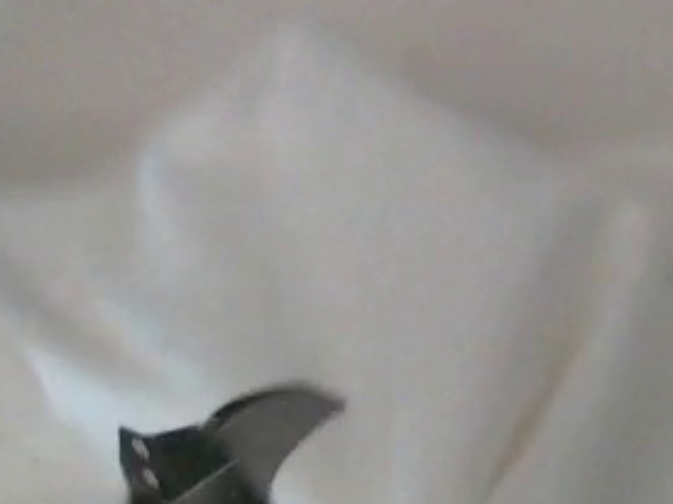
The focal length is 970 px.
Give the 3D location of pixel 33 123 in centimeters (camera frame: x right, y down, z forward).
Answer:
(-7.5, -3.1, 25.4)

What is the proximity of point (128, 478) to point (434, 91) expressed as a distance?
9.9 centimetres

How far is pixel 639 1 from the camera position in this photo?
0.603ft

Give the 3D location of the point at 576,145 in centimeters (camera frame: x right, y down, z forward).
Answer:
(4.6, -2.0, 18.4)

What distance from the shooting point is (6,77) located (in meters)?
0.262

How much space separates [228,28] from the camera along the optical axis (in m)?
0.230

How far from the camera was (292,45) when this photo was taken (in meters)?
0.215

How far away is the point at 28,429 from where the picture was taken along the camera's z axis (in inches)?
6.89

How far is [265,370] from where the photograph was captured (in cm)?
15.8

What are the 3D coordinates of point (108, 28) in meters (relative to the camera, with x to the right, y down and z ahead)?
(-0.055, -0.054, 0.247)

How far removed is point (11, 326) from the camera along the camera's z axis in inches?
7.28

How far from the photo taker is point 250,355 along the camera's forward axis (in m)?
0.161

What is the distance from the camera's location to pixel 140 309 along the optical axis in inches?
6.98
